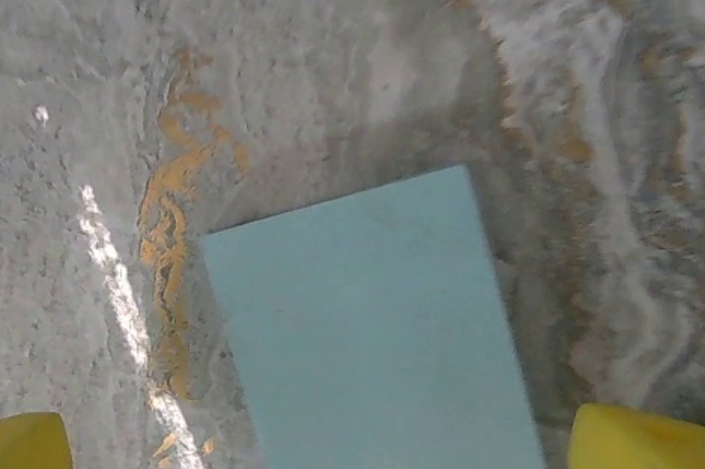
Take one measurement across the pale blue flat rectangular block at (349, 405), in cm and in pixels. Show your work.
True size ≈ 5.2 cm
Opposite edges: (257, 430), (518, 360)
Size in pixels = √((518 − 257)² + (430 − 360)²) = 270 px
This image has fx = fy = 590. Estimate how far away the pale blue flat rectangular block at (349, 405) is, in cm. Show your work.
Depth = focal length × true size / size in pixels = 590 × 5.2 / 270 = 11.4 cm
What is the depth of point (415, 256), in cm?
10.9
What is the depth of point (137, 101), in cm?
11.7
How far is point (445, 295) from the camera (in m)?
0.110
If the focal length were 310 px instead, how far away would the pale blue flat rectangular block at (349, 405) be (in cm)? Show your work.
Depth = focal length × true size / size in pixels = 310 × 5.2 / 270 = 6.0 cm
